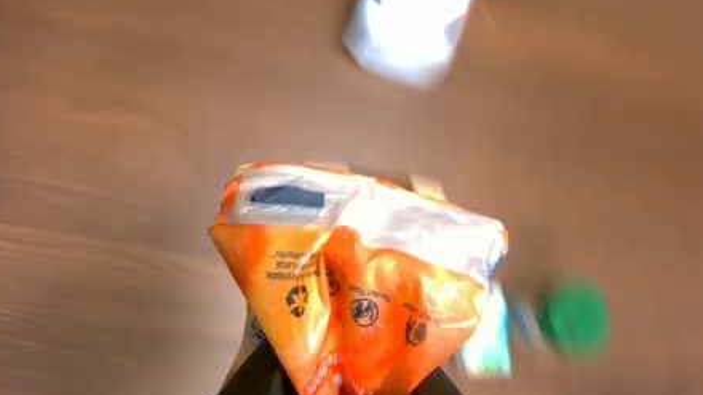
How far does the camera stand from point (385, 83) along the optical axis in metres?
0.58

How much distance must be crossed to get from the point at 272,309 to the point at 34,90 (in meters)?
0.50

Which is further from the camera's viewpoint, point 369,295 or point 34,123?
point 34,123

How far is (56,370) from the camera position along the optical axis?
17.26 inches

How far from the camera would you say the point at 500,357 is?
0.53 meters

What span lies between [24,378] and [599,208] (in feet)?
2.04

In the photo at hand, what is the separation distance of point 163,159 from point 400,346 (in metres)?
0.46

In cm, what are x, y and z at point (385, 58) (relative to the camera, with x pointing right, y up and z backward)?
(3.6, 14.7, -54.4)

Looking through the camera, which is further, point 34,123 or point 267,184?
point 34,123

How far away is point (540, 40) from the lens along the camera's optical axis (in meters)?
0.65

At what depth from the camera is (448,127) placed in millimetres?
590

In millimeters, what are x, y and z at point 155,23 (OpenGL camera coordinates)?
(-198, 176, -515)

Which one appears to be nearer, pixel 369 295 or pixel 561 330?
pixel 369 295

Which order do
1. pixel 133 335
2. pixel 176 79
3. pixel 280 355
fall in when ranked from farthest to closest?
pixel 176 79
pixel 133 335
pixel 280 355

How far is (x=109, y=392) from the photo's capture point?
447 millimetres

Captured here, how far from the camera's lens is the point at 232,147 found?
515mm

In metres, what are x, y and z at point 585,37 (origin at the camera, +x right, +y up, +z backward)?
(0.306, 0.209, -0.674)

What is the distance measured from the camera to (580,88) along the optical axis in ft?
2.15

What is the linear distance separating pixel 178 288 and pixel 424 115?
0.32 meters

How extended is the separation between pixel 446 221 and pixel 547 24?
0.66 metres

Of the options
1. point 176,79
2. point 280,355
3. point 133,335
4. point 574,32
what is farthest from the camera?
point 574,32

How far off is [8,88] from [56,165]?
0.08 metres

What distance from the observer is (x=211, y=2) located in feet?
1.76
